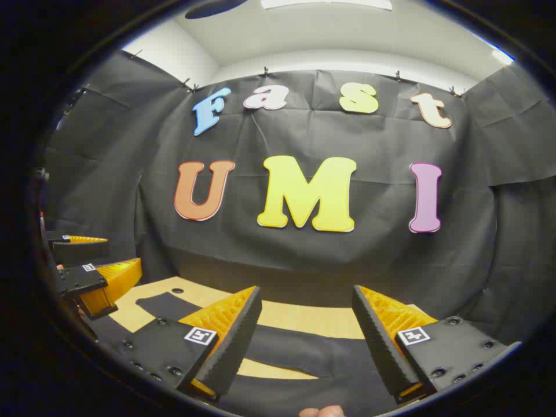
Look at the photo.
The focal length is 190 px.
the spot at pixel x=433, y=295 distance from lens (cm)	43
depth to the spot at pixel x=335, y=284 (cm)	52
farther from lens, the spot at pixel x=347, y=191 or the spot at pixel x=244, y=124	spot at pixel x=244, y=124
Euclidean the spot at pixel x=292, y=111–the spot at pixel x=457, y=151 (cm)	72
